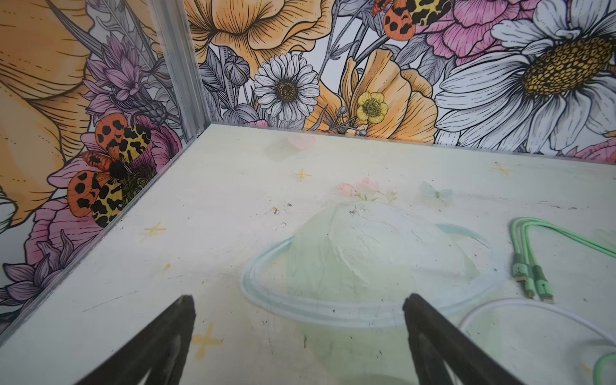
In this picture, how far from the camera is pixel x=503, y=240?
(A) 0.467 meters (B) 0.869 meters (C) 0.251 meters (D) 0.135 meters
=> (C) 0.251 meters
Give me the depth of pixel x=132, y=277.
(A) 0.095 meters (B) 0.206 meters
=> (B) 0.206 meters
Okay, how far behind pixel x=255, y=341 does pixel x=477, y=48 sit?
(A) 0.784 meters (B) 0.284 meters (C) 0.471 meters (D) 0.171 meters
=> (D) 0.171 meters
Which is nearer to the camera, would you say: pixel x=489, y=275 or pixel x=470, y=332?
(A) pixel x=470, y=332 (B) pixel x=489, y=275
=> (A) pixel x=470, y=332
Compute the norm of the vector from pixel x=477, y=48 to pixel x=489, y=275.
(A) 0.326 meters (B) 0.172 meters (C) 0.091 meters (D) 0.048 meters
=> (A) 0.326 meters
